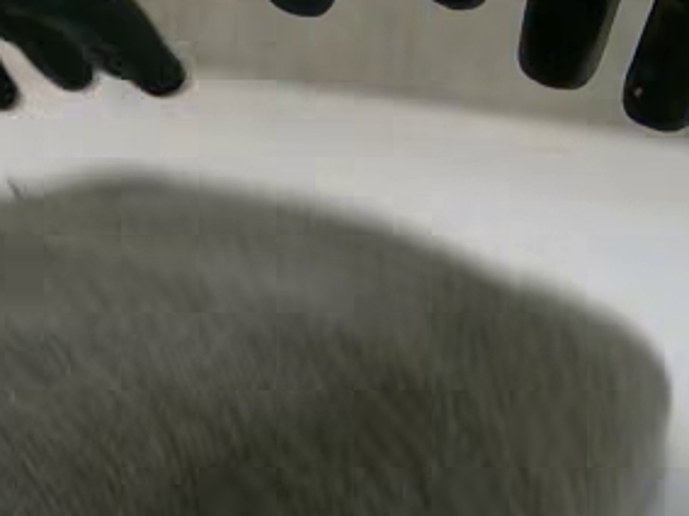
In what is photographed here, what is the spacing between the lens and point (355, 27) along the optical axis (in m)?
0.777

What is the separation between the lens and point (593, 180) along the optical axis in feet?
1.856

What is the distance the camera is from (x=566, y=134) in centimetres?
67.1

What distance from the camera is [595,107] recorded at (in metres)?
0.673

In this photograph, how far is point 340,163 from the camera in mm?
618

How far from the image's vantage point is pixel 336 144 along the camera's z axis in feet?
2.161

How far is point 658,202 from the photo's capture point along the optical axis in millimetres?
523

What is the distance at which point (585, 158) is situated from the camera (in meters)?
0.612
